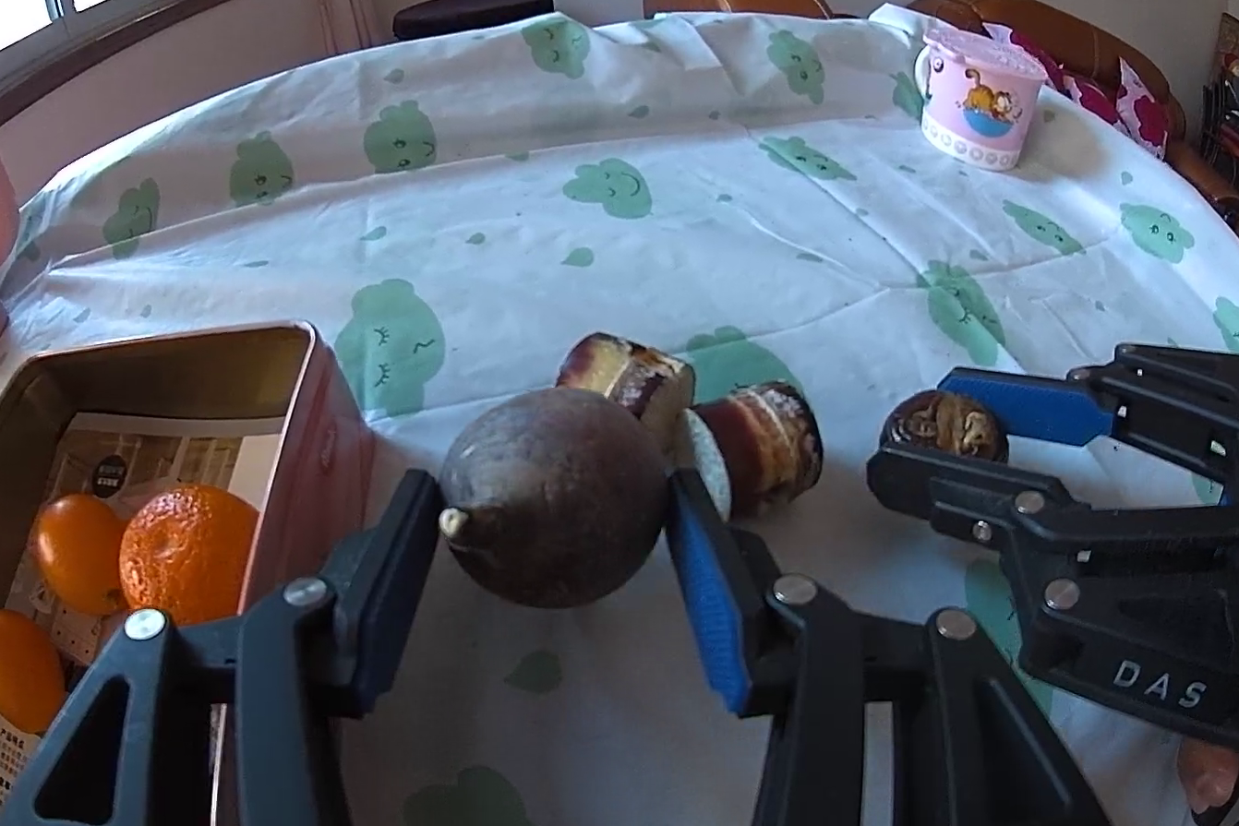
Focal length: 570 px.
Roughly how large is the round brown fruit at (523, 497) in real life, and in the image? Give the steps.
Real size ≈ 4.5 cm
Opposite edges: (444, 497), (667, 497)
Apparent size = 667 - 444 = 223 px
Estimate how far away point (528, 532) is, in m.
0.098
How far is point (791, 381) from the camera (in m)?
0.181
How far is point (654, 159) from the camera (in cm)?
30.9
